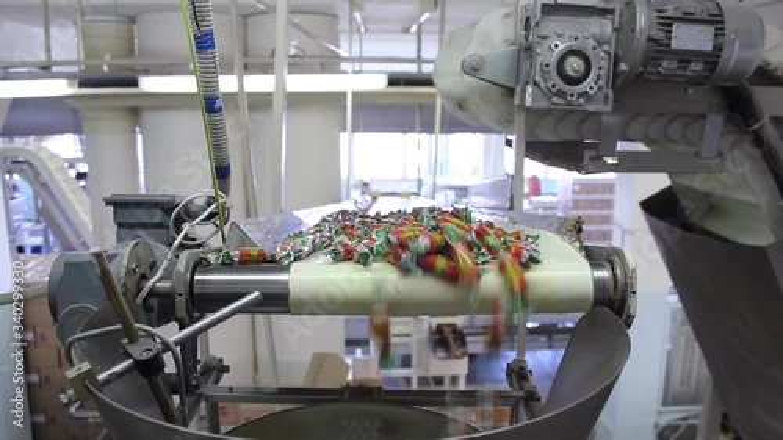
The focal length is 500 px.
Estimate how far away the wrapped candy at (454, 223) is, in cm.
57.6
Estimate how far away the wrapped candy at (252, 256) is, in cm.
58.6
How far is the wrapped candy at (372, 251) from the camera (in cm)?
56.3
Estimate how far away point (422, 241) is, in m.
0.550
